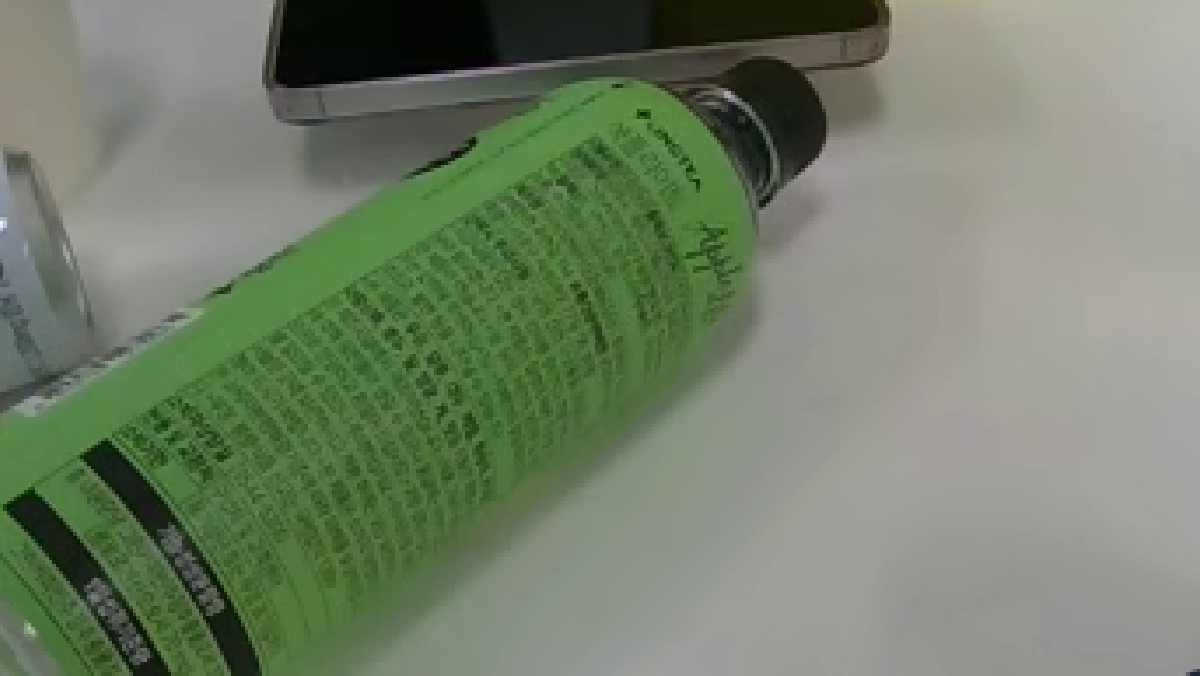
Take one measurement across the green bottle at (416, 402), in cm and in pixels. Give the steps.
Real size ≈ 6.0 cm
Opposite edges: (316, 235), (487, 520)
Apparent size = √((487 − 316)² + (520 − 235)²) = 332 px
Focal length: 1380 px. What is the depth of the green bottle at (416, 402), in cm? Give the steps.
Depth = focal length × real size / apparent size = 1380 × 6.0 / 332 = 24.9 cm
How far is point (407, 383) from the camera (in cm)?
23.4
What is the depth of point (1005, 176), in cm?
36.4
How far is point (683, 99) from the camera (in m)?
0.296
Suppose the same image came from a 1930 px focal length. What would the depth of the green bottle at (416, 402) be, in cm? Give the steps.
Depth = focal length × real size / apparent size = 1930 × 6.0 / 332 = 34.9 cm
